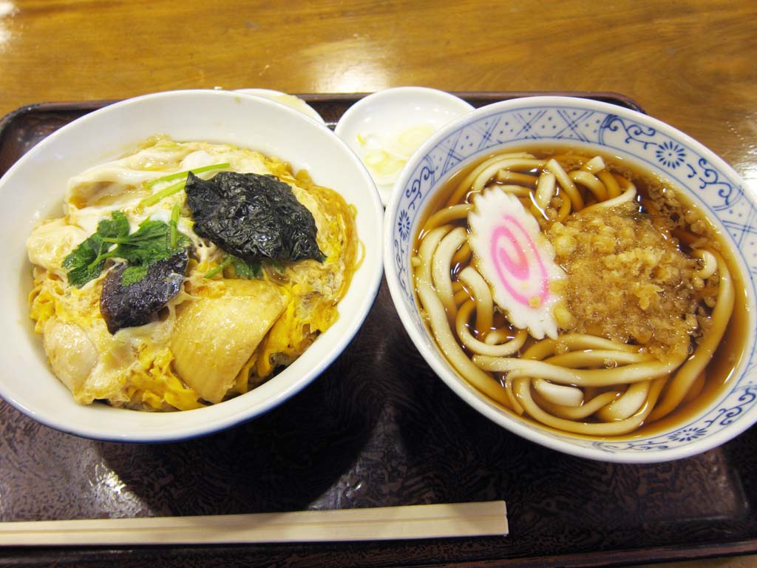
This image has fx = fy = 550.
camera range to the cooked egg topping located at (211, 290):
0.202 metres
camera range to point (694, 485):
0.219 metres
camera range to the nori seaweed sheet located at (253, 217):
0.206 metres
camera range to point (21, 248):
0.216 metres
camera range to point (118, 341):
0.193 metres
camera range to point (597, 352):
0.207 metres
